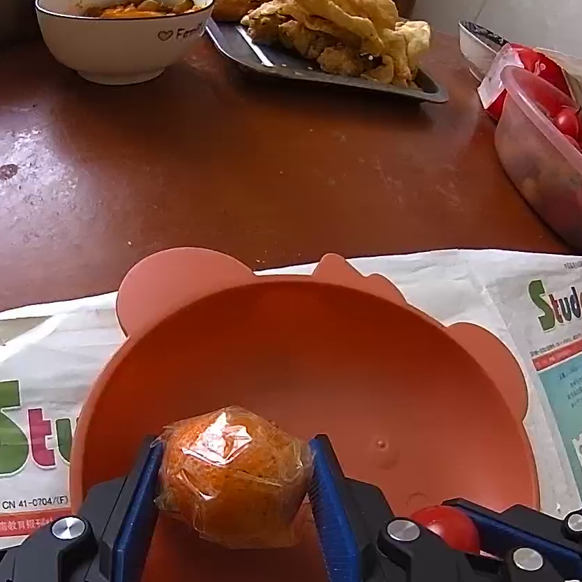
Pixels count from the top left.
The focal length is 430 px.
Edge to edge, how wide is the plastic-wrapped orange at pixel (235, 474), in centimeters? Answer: Roughly 3.6cm.
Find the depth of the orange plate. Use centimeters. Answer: Approximately 15.4cm.
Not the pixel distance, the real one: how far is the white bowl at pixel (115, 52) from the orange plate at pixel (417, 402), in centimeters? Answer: ~23.8cm
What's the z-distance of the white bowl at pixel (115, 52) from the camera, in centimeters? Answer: I'd say 19.7cm.
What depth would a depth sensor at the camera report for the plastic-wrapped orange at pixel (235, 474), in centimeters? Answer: Around 9.5cm.
